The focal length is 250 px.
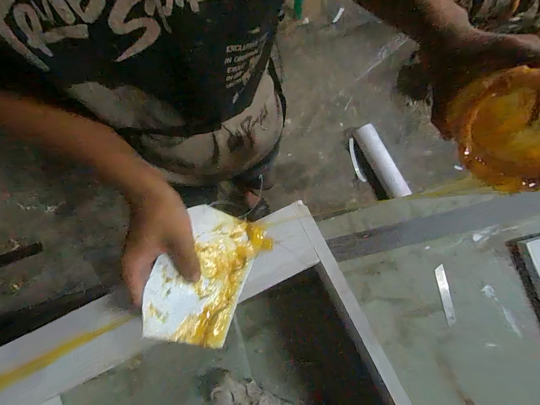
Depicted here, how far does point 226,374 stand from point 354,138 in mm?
1248

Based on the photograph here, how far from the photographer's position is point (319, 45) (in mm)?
1418

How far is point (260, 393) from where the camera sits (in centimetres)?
40.5

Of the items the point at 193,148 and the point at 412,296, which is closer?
the point at 193,148

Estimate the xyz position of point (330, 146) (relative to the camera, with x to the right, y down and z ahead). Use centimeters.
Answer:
(33.8, -31.6, 138.5)

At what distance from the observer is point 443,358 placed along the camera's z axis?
43.2 cm

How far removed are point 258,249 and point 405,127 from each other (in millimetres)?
1426

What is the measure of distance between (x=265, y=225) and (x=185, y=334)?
0.527 ft

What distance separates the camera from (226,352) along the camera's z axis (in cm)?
42.8

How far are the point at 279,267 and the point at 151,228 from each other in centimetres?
16.9

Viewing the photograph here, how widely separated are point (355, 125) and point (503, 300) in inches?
42.82

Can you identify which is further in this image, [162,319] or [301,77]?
[301,77]

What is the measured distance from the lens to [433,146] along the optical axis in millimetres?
1314

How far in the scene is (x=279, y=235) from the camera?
0.342 metres

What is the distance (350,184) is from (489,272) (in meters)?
0.913

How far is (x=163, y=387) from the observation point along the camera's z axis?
43.2 centimetres

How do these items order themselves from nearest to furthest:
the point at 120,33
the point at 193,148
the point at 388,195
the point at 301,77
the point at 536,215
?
the point at 120,33 → the point at 193,148 → the point at 536,215 → the point at 388,195 → the point at 301,77

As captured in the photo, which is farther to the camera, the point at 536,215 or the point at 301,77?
the point at 301,77

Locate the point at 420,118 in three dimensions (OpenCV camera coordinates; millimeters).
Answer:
(831, -465, 1360)

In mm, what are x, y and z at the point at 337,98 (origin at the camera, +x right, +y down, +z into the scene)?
(382, -591, 1391)

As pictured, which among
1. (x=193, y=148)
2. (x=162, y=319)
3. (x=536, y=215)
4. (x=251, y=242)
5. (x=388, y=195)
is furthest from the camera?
(x=388, y=195)

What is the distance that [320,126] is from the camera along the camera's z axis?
55.23 inches

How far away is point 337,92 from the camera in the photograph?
4.567 feet
